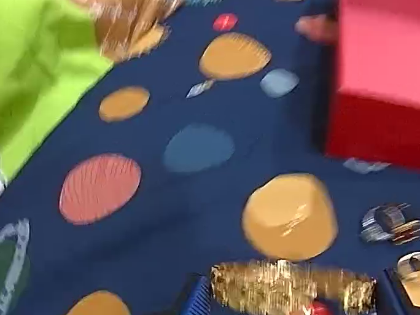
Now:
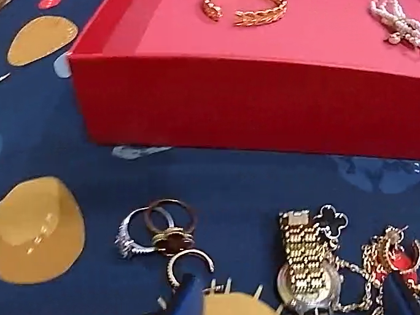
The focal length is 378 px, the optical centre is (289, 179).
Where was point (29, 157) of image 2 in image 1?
[271, 157]
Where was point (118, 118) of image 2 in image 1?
[361, 139]
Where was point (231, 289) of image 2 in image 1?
out of view
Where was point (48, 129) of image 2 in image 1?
[278, 137]
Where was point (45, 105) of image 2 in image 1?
[267, 117]
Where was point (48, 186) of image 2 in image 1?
[304, 181]
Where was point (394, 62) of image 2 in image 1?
out of view
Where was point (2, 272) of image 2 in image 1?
[264, 247]
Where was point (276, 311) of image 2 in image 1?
out of view
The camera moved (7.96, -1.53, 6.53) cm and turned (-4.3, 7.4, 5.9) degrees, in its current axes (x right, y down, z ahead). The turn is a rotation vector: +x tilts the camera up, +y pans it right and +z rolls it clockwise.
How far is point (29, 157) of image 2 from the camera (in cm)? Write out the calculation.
In image 1: (271, 157)
Lens distortion: too large to triangulate
Depth by eye ~ 14.6 cm
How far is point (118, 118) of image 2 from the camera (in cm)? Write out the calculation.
In image 1: (361, 139)
Lens distortion: too large to triangulate
Depth by eye ~ 14.2 cm
